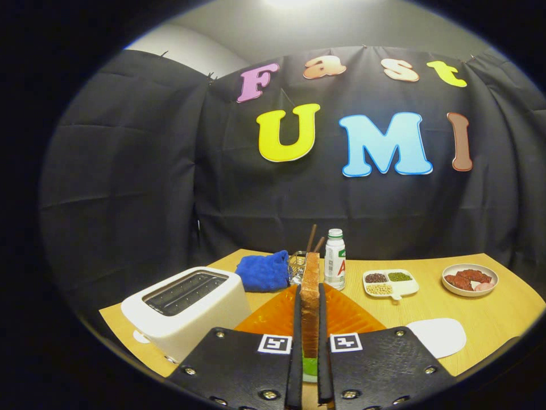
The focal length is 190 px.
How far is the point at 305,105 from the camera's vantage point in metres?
0.701

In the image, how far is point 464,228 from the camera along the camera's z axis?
1.401 feet

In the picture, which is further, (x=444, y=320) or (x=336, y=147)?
(x=336, y=147)

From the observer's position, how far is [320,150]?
0.681m

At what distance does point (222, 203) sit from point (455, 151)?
107.8 cm

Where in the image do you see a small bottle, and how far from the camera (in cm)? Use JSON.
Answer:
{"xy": [335, 259], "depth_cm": 42.7}

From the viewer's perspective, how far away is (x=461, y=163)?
0.410m

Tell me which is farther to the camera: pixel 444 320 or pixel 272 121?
pixel 272 121

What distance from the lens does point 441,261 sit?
0.447 meters

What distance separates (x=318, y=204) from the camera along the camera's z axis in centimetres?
69.7

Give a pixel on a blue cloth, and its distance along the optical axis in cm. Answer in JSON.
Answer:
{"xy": [264, 271], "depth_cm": 48.7}

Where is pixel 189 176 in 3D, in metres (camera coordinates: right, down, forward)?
(-0.490, -0.185, 0.986)

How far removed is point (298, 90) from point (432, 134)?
630 millimetres

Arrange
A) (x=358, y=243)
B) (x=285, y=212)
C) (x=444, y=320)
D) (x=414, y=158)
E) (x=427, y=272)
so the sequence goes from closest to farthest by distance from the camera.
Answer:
(x=444, y=320), (x=427, y=272), (x=414, y=158), (x=358, y=243), (x=285, y=212)

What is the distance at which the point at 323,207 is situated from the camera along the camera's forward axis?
2.258 feet

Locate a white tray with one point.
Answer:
(438, 336)

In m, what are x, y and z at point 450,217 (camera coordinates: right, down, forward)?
(0.654, 0.048, 0.457)

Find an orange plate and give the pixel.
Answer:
(272, 316)

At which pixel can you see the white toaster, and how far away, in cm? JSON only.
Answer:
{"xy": [187, 307], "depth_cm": 19.4}

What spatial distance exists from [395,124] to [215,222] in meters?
0.973

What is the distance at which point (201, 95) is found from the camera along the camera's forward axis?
944mm

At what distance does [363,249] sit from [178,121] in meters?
1.197
